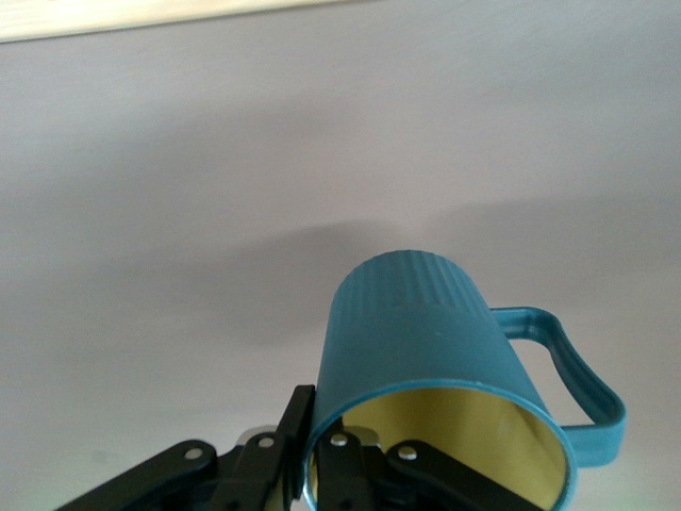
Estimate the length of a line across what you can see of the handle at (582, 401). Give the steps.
Real size ≈ 7.1 cm
Opposite edges: (529, 307), (614, 457)
Size in pixels = sqrt((614 - 529)^2 + (457 - 307)^2) = 172 px
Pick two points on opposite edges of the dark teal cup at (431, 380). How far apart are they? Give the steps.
Real size ≈ 10.7 cm
Opposite edges: (318, 380), (599, 380)
Size in pixels = 599 - 318 = 281 px
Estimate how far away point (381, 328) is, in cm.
14.0
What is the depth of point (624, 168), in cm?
26.1
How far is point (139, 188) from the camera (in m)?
0.28
